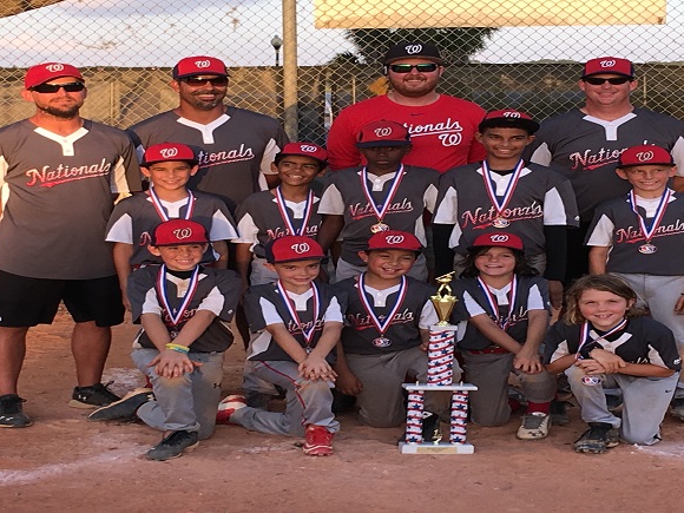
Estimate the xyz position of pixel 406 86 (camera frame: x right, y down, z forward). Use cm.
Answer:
(34, -90, 617)

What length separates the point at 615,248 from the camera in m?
5.81

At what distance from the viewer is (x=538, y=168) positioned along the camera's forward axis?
5.85 metres

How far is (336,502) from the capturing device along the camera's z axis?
443 centimetres

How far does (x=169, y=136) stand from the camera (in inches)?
244

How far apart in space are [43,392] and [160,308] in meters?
1.35

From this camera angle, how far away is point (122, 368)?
7211 millimetres

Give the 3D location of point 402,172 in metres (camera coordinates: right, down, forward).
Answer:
(0.31, -0.43, 5.95)

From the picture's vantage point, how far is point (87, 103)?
32.7ft

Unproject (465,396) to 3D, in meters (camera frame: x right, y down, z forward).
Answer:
(0.56, 0.64, 5.27)

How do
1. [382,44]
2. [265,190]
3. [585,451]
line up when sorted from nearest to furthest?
[585,451], [265,190], [382,44]

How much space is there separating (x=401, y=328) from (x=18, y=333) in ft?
6.37

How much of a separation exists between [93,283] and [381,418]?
5.28 feet

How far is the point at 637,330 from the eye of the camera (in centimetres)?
538

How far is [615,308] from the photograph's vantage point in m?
5.34

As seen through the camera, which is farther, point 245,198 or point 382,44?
point 382,44

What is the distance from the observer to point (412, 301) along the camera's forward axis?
568cm

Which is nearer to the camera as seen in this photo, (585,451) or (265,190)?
(585,451)

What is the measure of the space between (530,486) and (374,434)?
3.73ft

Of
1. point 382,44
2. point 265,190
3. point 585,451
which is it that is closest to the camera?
point 585,451

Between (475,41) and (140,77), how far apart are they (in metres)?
3.22

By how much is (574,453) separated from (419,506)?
1093 millimetres

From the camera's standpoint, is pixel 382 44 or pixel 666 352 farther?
pixel 382 44
